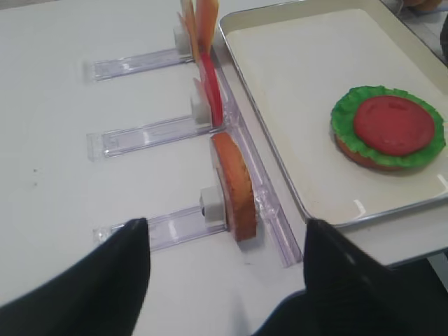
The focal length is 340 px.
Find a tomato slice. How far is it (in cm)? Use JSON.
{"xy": [208, 80], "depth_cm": 35.5}
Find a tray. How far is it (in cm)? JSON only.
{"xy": [301, 52], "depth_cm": 48.9}
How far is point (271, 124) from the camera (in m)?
0.416
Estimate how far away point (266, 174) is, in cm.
37.3
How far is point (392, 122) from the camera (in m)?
0.371
